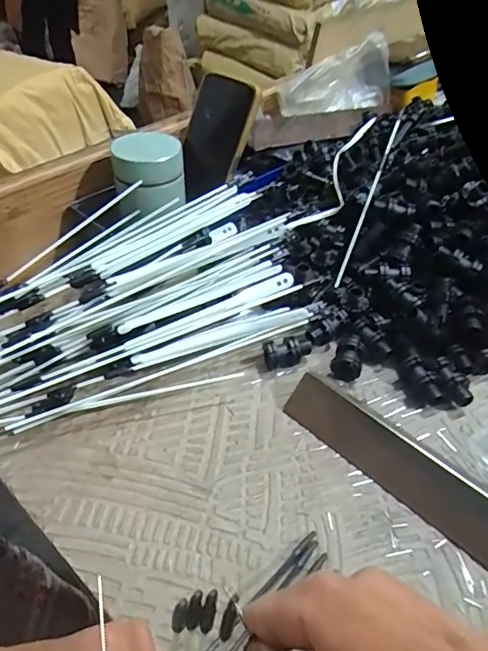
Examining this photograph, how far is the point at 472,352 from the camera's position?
37.9cm

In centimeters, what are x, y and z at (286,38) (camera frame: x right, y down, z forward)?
(18.4, -124.9, 209.8)

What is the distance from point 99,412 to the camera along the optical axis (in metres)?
0.359

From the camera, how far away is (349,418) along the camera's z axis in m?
0.331

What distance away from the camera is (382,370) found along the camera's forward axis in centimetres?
39.2

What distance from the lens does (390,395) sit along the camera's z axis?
374 mm

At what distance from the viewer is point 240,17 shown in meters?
2.211

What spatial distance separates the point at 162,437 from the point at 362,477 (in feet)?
0.464

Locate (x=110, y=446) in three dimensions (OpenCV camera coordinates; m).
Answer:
(-0.094, 0.085, 0.339)

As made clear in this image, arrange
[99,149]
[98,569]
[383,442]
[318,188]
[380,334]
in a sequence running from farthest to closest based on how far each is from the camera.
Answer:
[318,188]
[99,149]
[380,334]
[383,442]
[98,569]

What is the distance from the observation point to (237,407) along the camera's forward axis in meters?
0.364

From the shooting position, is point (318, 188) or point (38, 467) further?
point (318, 188)

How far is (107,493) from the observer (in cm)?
31.3

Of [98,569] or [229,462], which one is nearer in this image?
[98,569]

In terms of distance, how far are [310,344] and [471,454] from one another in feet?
0.465

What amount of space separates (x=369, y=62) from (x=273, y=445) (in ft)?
1.867

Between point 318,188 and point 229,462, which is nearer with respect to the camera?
point 229,462

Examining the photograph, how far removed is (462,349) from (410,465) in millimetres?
121

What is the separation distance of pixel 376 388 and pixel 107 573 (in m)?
0.229

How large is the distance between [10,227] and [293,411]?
30.4 centimetres

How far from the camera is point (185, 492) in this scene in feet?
1.027

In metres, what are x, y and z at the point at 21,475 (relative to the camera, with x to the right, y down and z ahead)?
(-0.149, 0.100, 0.322)

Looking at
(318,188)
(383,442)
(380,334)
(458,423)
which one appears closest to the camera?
(383,442)
